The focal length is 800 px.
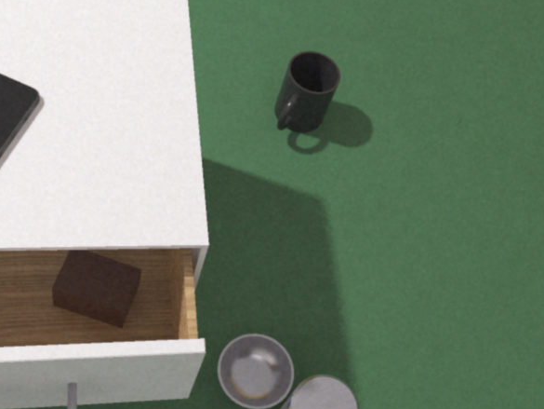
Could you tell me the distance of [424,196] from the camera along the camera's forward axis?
1.123m

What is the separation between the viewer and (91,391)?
0.713 metres

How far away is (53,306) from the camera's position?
783 mm

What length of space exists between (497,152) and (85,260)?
2.216ft

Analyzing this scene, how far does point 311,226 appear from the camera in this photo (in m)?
1.061

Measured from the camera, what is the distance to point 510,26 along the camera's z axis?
132.9 centimetres

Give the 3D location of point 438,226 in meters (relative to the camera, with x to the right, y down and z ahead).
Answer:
(0.228, 0.031, 1.102)

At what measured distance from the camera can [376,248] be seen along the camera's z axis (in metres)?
1.065

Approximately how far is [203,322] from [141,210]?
300 millimetres

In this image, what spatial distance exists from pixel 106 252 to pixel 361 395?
35.6 centimetres

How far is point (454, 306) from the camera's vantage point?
1.045 m

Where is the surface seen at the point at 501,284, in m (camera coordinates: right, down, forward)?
(0.308, 0.107, 1.076)

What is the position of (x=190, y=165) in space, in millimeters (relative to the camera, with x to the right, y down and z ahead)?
(-74, -36, 732)

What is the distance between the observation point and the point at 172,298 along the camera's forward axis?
0.803 m

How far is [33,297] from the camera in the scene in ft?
2.570
